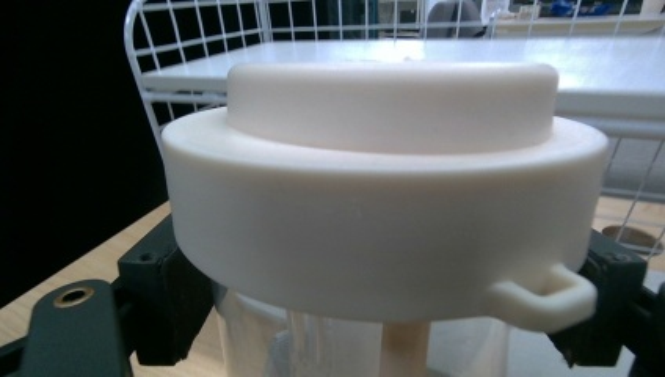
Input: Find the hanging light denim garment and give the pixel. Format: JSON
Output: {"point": null}
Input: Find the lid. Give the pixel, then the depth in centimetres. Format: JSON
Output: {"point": [377, 195], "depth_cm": 4.3}
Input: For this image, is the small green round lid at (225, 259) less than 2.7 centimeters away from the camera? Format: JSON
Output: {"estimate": null}
